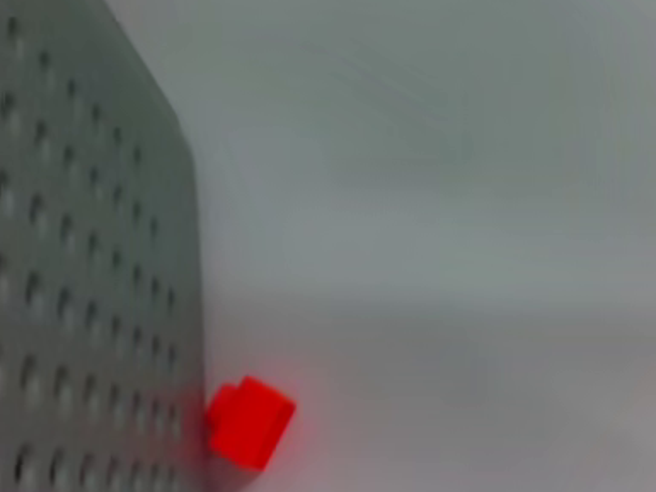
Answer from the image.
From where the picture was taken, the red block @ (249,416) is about 20 cm away.
